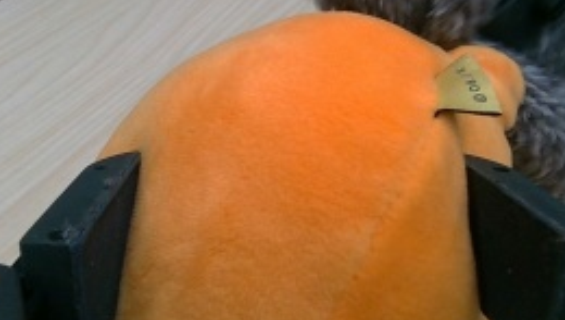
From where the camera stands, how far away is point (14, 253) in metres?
0.202

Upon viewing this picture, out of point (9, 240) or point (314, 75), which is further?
point (9, 240)

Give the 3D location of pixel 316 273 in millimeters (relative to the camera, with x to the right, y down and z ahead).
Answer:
(5, 18, 76)

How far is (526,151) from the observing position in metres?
0.135

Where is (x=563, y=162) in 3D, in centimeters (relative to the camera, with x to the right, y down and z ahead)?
(7.7, 0.1, 13.4)

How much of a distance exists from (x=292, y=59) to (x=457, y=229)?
0.140 ft

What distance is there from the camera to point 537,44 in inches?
5.33

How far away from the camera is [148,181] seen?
0.284 feet

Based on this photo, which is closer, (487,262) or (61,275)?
(61,275)

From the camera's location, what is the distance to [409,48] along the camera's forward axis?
0.309 feet

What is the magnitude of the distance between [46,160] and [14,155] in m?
0.020

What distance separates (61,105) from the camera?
10.95 inches

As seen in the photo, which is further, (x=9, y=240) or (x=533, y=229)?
(x=9, y=240)

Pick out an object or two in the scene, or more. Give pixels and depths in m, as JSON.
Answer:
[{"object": "ball", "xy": [303, 218], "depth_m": 0.078}, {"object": "small gold tag", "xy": [468, 88], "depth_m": 0.091}]

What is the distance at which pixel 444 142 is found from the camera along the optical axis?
0.286 ft

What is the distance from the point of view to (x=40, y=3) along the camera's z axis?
37.8cm

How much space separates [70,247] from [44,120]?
23.6 centimetres

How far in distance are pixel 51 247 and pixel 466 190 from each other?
7.2 cm
